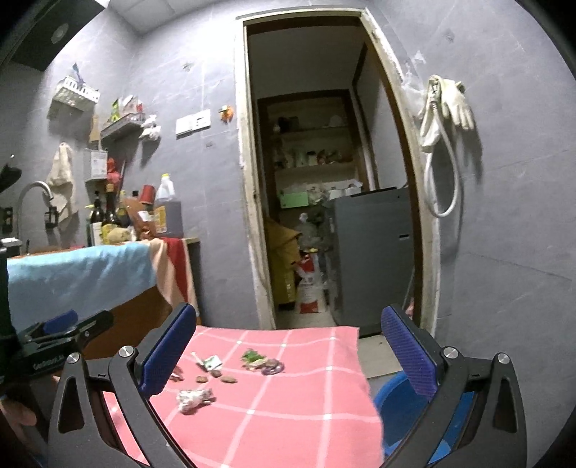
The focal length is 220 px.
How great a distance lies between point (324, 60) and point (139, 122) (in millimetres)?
1592

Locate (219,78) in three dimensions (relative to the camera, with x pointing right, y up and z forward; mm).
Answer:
(-309, 745, 789)

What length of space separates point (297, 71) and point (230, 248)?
180.8cm

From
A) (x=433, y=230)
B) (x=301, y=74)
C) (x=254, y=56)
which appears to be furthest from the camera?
(x=301, y=74)

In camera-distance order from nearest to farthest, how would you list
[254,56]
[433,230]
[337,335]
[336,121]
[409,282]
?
[337,335] → [433,230] → [409,282] → [254,56] → [336,121]

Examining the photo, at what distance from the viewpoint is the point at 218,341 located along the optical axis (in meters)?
0.461

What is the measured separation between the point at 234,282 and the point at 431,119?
39.19 inches

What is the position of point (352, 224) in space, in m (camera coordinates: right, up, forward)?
(0.358, 0.082, 1.141)

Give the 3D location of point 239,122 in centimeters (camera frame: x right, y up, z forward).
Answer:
(-18.9, 48.0, 80.7)

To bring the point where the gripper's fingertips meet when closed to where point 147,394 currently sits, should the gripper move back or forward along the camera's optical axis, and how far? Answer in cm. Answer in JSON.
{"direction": "back", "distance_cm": 7.7}

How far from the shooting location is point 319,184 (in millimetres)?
2066

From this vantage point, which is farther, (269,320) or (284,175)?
(284,175)

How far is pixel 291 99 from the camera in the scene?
197.5cm

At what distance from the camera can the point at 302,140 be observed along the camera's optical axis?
2.045 meters

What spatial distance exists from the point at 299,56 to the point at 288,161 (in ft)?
3.385

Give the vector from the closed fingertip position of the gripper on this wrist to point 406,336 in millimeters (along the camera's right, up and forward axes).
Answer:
(52, -6, -50)

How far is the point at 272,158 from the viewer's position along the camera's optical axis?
204.5 centimetres

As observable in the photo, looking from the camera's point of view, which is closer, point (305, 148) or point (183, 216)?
point (183, 216)

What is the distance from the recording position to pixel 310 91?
76.38 inches

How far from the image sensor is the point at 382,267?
115.1 cm

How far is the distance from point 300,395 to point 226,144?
861 mm

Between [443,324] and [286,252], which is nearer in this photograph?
[443,324]

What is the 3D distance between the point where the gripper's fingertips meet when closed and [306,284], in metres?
1.637

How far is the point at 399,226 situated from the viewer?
44.84 inches

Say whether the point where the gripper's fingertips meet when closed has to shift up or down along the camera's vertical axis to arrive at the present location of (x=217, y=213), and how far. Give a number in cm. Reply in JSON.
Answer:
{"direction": "up", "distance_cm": 13.9}

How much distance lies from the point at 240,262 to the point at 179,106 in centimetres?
78.2

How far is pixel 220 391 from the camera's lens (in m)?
0.290
